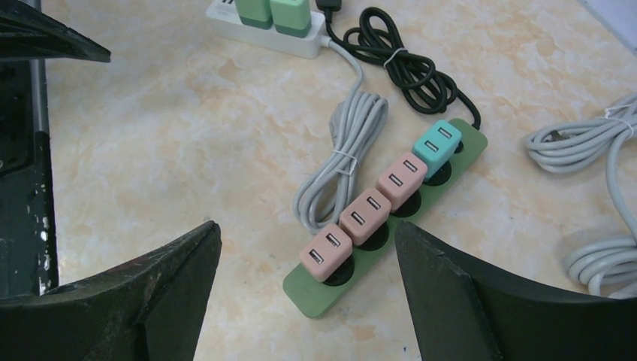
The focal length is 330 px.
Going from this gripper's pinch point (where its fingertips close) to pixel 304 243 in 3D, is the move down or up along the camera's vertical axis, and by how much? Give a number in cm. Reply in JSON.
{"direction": "down", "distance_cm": 4.1}

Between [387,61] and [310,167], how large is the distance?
0.512 feet

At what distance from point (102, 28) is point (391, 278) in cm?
53.2

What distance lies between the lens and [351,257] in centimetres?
29.2

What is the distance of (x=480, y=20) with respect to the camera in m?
0.424

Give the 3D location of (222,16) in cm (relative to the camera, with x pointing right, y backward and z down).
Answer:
(-12.5, -41.9, -21.6)

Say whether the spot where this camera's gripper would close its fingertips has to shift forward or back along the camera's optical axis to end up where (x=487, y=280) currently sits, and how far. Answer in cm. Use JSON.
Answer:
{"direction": "back", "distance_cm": 7.0}

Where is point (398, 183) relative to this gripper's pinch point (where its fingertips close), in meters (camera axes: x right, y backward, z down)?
(0.070, -0.119, -0.020)

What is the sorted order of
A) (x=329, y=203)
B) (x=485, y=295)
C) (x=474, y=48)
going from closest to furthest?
1. (x=485, y=295)
2. (x=329, y=203)
3. (x=474, y=48)

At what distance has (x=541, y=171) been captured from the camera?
34.1cm

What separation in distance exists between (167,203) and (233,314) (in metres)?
0.144

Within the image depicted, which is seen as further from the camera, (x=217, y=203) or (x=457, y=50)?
(x=457, y=50)

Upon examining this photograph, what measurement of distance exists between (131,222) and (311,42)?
29.5 centimetres

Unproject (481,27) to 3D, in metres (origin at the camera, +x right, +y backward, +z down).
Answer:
(0.212, -0.420, -0.202)

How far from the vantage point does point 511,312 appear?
63mm

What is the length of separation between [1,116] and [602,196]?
2.302 ft

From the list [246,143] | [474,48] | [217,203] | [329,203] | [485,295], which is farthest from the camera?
[474,48]

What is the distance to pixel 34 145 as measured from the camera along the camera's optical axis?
1.317 ft

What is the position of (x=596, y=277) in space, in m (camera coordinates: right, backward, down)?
(0.234, -0.270, 0.080)

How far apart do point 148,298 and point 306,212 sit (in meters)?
0.227

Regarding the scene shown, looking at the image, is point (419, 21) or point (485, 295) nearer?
point (485, 295)

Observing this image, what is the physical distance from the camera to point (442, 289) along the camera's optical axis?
95mm

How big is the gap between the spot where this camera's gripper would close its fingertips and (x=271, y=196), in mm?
210

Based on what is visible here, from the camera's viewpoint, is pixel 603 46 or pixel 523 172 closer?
pixel 523 172

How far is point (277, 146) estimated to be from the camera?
377mm

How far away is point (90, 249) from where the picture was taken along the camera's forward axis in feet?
1.140

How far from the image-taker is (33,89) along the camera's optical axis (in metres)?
0.431
